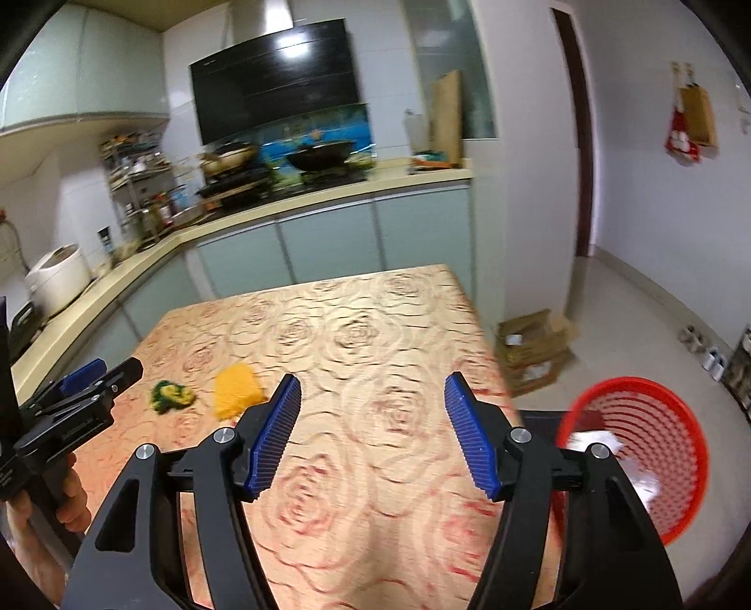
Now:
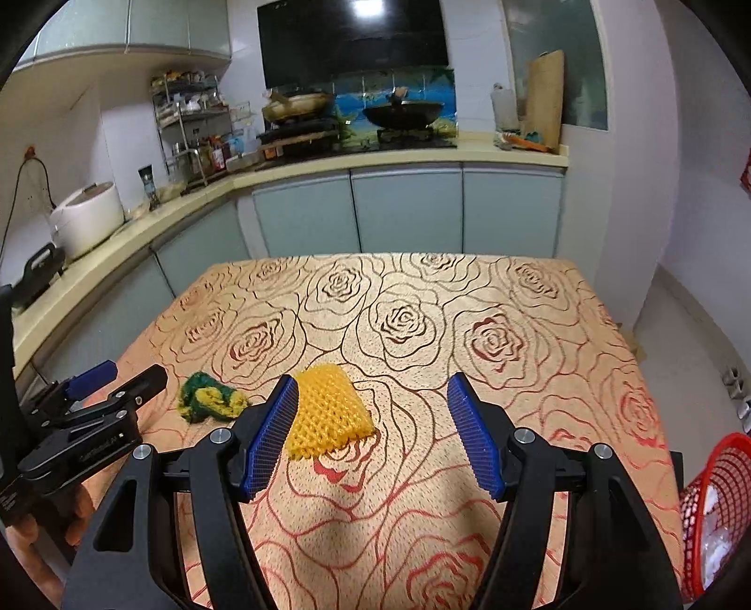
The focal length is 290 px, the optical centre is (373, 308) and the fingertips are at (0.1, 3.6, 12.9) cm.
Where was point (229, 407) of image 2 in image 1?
[182, 396]
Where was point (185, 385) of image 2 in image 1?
[154, 388]
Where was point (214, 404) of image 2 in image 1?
[172, 395]
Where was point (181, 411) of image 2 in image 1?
[153, 405]
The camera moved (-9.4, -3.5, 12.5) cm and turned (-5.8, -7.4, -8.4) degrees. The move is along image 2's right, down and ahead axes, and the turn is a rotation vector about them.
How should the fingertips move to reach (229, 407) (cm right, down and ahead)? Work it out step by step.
In image 1: (182, 396)
Lens distortion: too large to triangulate
Estimated depth ≈ 21.5 cm
Right of the camera ≈ -12.3 cm
Down from the camera ≈ 8.4 cm
From the fingertips = (right, down, depth) - fingertips = (-12.3, 8.4, 21.5) - (0.1, 3.6, 12.9) = (-12.4, 4.8, 8.6) cm
Is that point where the fingertips would close? no
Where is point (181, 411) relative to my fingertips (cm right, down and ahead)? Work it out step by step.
In image 1: (153, 405)
Lens distortion: large, but it mostly cancels out here
With the camera's turn undone = (153, 405) rotated by (5.8, 7.4, 8.4) degrees = (203, 340)
Parallax in y = 340 - 411 = -71 px
Pixels from centre = 340 - 308 = 32 px
Depth = (focal length · move down - pixels from centre · move ahead) / parallax = (290 · (-3.5) - 32 · 12.5) / (-71) = (-1015 - 400) / (-71) = -1415 / (-71) = 19.9 cm
Right of the camera ≈ -16.6 cm
Down from the camera ≈ 9.0 cm
From the fingertips = (right, down, depth) - fingertips = (-16.6, 9.0, 19.9) - (0.1, 3.6, 12.9) = (-16.7, 5.4, 7.0) cm
Is that point where the fingertips would close? no
